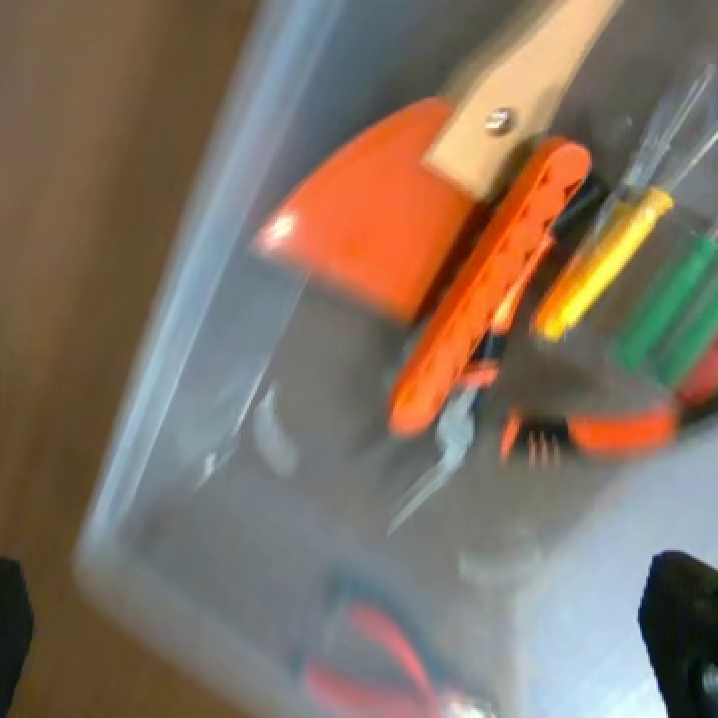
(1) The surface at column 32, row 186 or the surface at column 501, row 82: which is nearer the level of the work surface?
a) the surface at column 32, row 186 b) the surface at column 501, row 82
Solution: a)
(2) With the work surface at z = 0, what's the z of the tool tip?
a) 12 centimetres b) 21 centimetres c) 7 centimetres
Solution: b)
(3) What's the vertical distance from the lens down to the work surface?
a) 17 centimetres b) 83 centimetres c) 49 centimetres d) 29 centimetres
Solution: d)
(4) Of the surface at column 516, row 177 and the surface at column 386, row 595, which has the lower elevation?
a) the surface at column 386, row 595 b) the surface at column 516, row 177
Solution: a)
